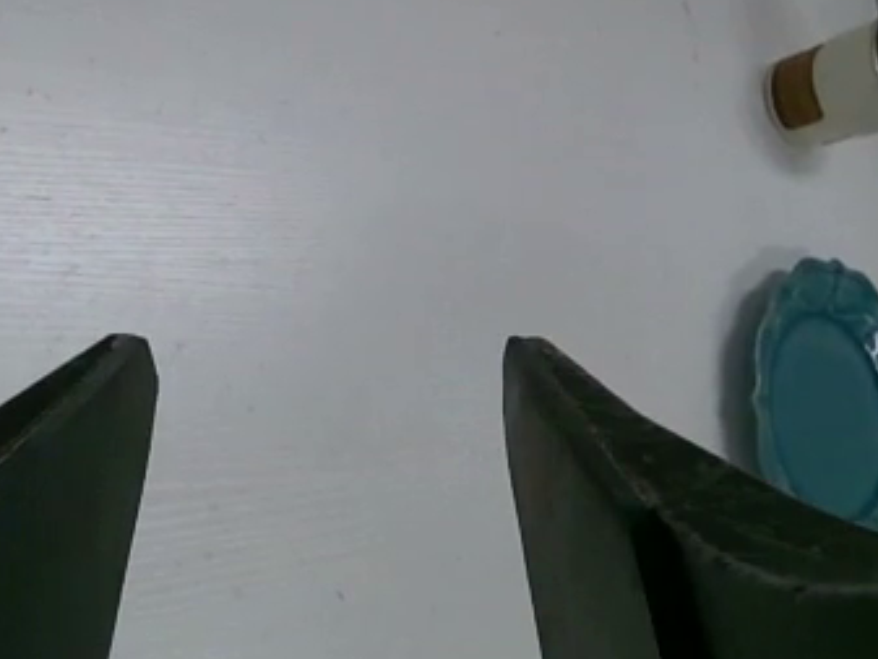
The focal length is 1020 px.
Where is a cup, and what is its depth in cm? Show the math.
Pixel: (855, 84)
Opposite edges: (830, 39), (869, 133)
Size in the image = sqrt((869 - 830)**2 + (133 - 39)**2) = 102 px
Real size ~ 6.8 cm
Depth = focal length * real size / size in the image = 1020 * 6.8 / 102 = 68.0 cm
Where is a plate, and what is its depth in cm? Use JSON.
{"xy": [842, 423], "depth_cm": 67.6}
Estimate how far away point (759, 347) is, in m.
0.617
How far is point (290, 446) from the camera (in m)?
0.436
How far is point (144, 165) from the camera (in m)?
0.421
